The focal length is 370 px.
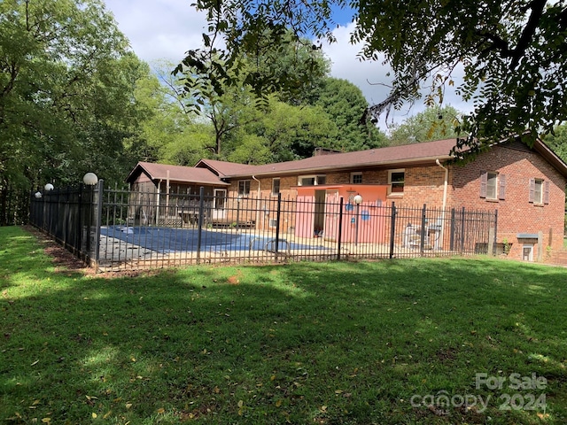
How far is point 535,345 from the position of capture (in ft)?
13.5

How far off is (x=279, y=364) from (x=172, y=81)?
34.7 meters

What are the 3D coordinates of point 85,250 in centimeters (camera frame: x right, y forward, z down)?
(-425, 791, 81)

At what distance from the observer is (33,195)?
20438mm

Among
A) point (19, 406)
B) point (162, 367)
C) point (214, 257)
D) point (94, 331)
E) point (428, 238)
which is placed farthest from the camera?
point (428, 238)

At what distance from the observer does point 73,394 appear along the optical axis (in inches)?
114

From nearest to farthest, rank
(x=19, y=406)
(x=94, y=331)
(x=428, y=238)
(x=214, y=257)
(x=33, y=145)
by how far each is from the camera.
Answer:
(x=19, y=406), (x=94, y=331), (x=214, y=257), (x=428, y=238), (x=33, y=145)

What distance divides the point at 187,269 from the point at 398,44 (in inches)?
226

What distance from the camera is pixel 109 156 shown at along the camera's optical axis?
1133 inches

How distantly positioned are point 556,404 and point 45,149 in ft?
96.4

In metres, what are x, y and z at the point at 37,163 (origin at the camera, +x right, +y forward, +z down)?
(-12.51, 18.77, -2.50)

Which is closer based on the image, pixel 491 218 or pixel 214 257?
pixel 214 257

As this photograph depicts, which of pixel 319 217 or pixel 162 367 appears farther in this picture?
pixel 319 217

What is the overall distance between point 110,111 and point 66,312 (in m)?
19.2

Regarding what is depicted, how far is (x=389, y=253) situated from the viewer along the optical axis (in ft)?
37.1

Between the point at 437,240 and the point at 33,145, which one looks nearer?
the point at 437,240

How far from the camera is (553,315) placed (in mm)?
5277

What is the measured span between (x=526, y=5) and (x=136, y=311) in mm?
5861

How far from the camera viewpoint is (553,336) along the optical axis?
4414 millimetres

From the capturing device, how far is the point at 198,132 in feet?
112

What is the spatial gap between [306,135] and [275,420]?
1323 inches

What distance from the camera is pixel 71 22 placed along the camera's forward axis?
20031mm

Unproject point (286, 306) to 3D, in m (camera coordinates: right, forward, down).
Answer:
(0.05, 5.36, 1.37)
